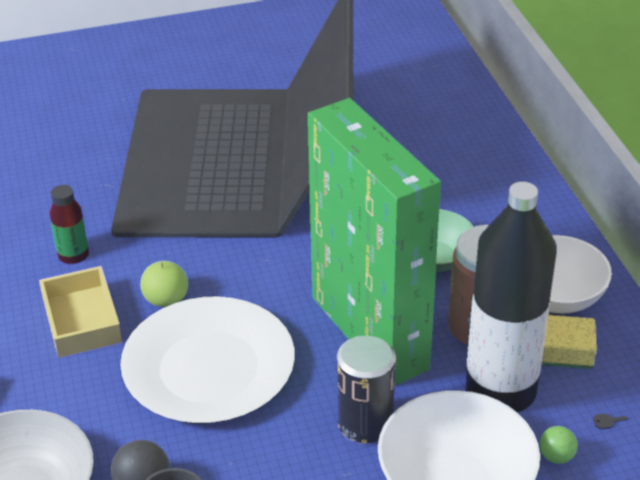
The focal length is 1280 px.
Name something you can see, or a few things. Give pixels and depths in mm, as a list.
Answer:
- sponge (569, 342): 1588 mm
- bottle (511, 302): 1426 mm

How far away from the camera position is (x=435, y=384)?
1586mm

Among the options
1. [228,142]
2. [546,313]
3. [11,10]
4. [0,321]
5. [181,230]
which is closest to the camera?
[546,313]

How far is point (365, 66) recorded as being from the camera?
2.127 meters

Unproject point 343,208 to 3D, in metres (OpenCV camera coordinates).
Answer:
(0.028, -0.037, 1.518)

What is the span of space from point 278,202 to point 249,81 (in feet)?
1.096

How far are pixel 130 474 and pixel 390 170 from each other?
17.44 inches

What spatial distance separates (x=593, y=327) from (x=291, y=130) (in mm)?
573

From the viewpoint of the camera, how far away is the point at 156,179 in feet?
6.189

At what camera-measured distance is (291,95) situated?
201.4 cm

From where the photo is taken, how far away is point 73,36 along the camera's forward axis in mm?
2212

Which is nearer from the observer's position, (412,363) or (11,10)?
(412,363)

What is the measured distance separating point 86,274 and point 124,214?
15.0 centimetres

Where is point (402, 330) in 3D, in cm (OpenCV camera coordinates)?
(9.8, 10.8, 152.7)

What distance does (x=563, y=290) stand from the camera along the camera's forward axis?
67.13 inches

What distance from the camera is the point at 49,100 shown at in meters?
2.066

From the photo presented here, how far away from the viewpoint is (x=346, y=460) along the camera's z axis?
58.97 inches

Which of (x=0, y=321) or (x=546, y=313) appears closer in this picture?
(x=546, y=313)
